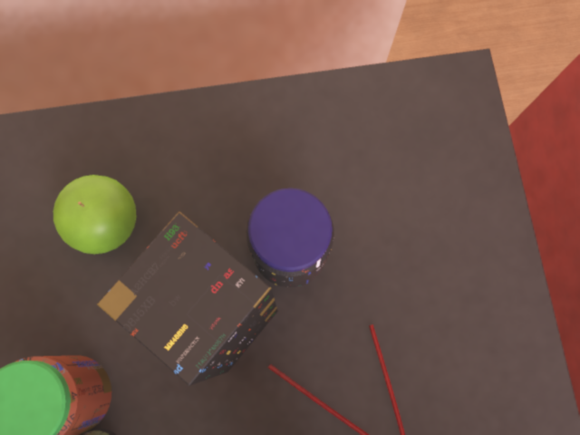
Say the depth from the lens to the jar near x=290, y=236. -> 49.0 cm.
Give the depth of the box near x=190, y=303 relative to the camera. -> 36.3 cm.
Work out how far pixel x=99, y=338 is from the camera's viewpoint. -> 58.5 cm.
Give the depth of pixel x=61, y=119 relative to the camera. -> 63.7 cm.
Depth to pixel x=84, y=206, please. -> 54.1 cm.
